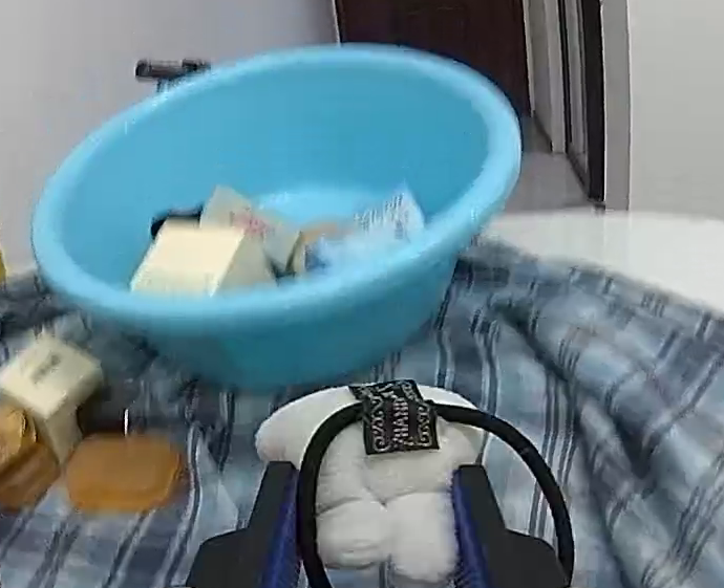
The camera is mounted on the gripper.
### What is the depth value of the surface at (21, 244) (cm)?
114.7

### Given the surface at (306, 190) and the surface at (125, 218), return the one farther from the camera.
surface at (306, 190)

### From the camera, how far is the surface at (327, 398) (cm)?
12.5

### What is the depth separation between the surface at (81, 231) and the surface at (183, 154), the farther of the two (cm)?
9.8

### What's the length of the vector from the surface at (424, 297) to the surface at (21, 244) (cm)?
106.0

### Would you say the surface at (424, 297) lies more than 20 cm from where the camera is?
Yep

